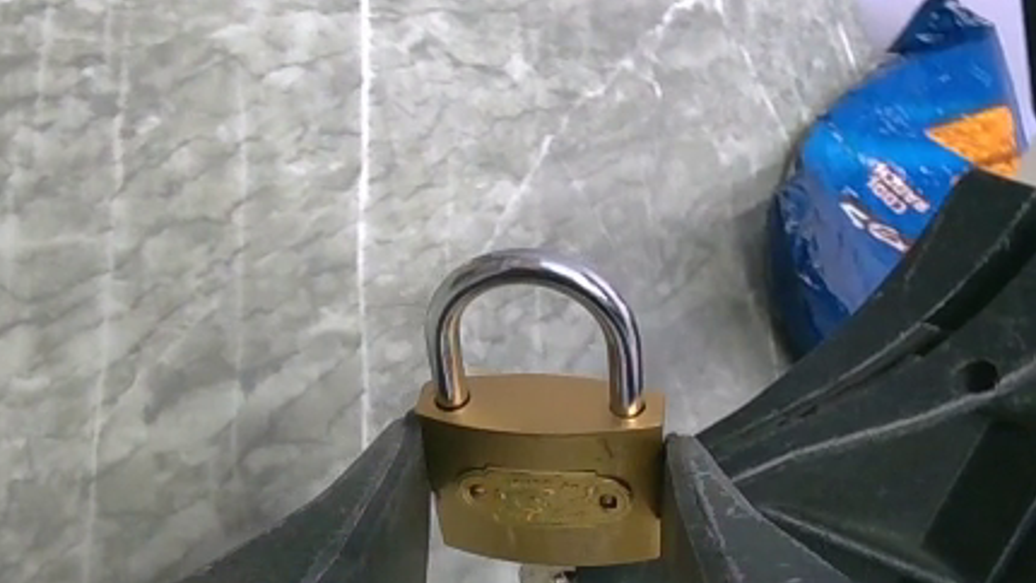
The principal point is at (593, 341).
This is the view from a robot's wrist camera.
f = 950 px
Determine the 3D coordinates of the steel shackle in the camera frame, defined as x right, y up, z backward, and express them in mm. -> (-13, 10, -133)
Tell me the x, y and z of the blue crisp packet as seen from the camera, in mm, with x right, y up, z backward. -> (158, 98, -525)
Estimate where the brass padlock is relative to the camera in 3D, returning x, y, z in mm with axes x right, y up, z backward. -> (-8, -17, -136)
